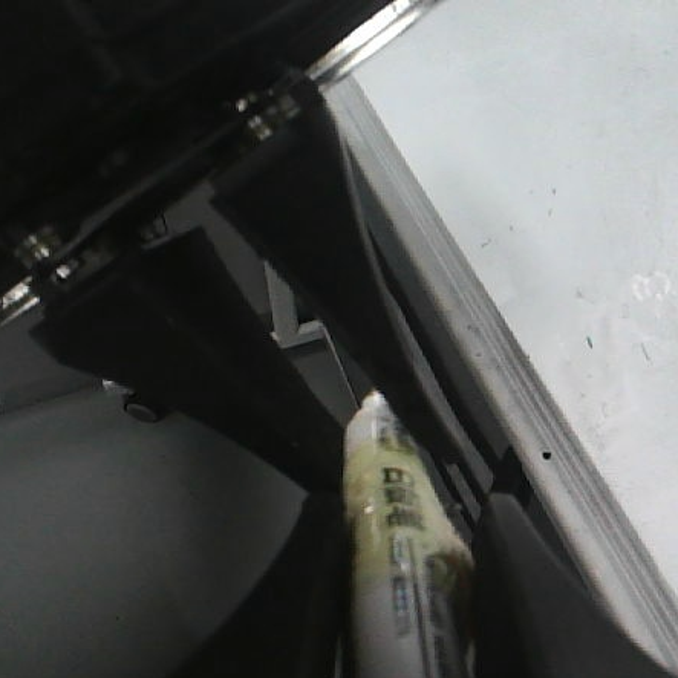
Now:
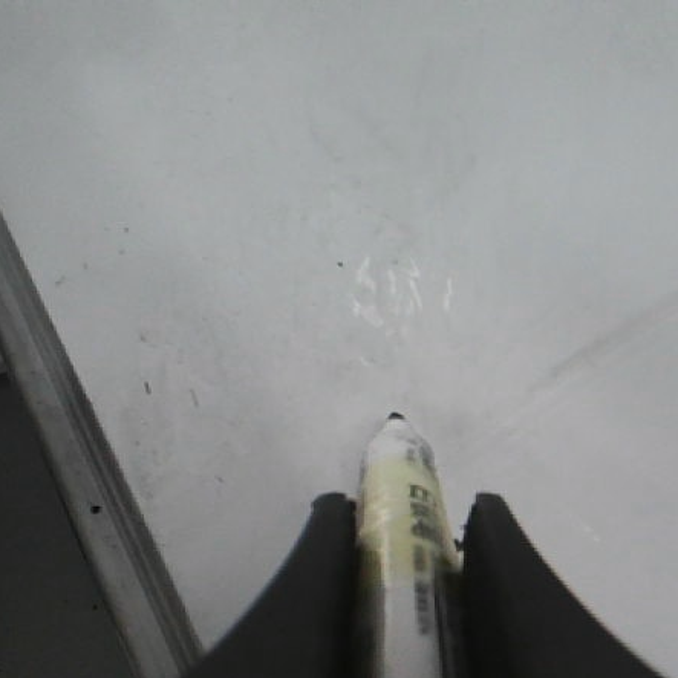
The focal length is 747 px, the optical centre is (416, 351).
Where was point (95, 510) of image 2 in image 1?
[546, 456]
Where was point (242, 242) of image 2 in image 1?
out of view
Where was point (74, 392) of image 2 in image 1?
[509, 347]
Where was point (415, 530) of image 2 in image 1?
moved
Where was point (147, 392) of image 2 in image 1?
[590, 346]
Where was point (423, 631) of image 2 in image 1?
moved
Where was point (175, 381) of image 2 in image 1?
[621, 336]
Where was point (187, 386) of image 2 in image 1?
[636, 341]
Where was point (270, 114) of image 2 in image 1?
out of view
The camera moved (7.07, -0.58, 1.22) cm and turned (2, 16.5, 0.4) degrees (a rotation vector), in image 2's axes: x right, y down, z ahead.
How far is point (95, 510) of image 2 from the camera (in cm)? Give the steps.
Match in image 1: (546, 456)
Lens distortion: small
Without the rotation = (546, 456) rotated by (-2, -16.5, -0.4) degrees = (330, 482)
Parallax in x = 330 - 95 = 235 px
Pixels from centre = 330 - 416 = -86 px
Depth = (focal length × move right - pixels from centre × move ahead) / parallax = (747 × 7.07 - (-86) × 1.22) / 235 = (5281.29 - (-104.92)) / 235 = 5386.21 / 235 = 22.9 cm
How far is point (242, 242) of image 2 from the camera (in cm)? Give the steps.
Match in image 1: out of view, so can't triangulate
Depth by eye ≈ 23.9 cm
